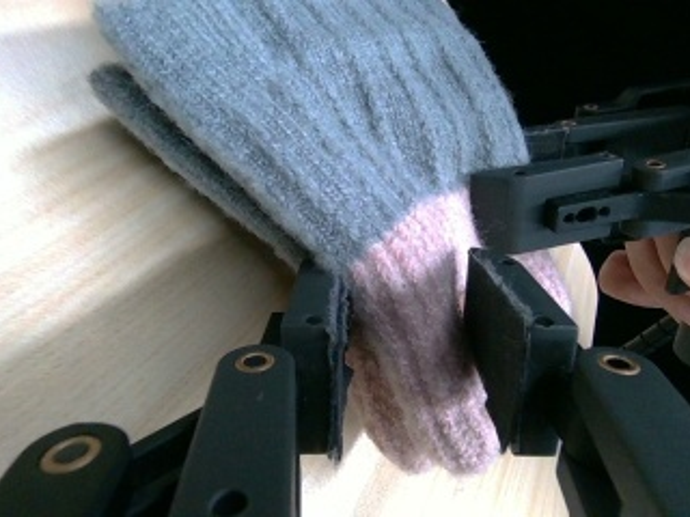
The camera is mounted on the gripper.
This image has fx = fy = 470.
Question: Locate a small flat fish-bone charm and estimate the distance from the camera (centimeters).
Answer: not visible

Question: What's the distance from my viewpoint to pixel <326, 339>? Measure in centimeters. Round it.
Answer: 7

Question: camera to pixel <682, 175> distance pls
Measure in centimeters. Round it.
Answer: 12

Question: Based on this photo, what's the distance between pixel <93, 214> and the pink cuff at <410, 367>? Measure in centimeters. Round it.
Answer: 7

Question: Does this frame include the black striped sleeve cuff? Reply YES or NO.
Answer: NO

